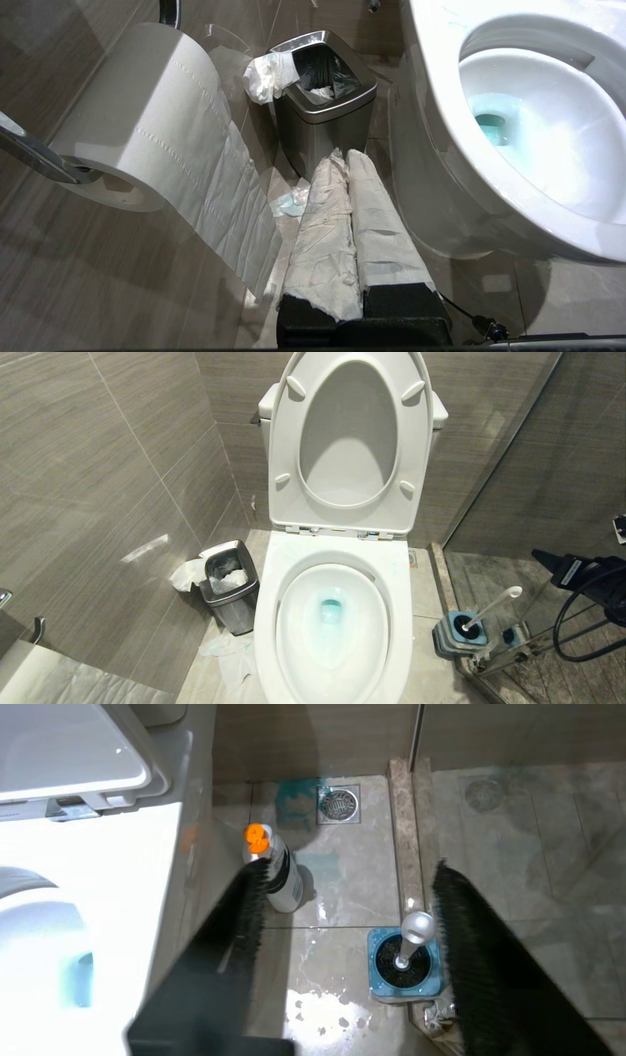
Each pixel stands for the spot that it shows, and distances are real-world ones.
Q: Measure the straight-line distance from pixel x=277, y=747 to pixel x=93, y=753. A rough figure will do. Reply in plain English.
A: Around 0.51 m, point to point.
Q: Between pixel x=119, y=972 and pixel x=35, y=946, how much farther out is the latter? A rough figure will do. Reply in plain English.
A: Roughly 0.16 m.
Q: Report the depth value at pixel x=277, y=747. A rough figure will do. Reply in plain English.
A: It's roughly 0.77 m from the lens.
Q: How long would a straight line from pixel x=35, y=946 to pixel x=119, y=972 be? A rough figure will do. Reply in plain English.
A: Best guess: 0.26 m.
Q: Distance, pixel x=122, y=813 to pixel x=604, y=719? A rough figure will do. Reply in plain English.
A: Around 0.81 m.
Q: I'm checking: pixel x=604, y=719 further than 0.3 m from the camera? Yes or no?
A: Yes.
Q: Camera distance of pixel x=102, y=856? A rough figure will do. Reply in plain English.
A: Somewhere near 0.36 m.
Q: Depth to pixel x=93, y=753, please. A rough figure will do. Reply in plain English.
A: Somewhere near 0.31 m.
